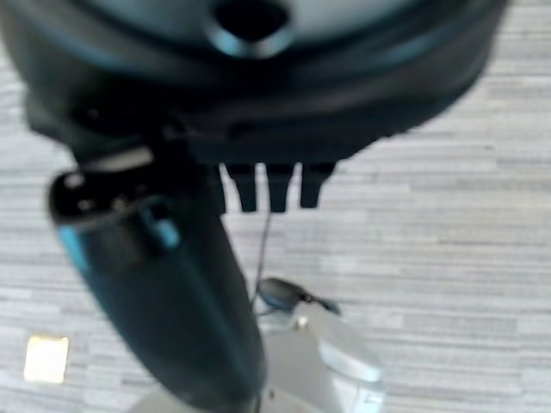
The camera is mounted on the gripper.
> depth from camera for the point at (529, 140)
about 24.2 inches
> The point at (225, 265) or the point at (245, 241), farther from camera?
the point at (245, 241)
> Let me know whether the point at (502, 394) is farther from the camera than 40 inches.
no
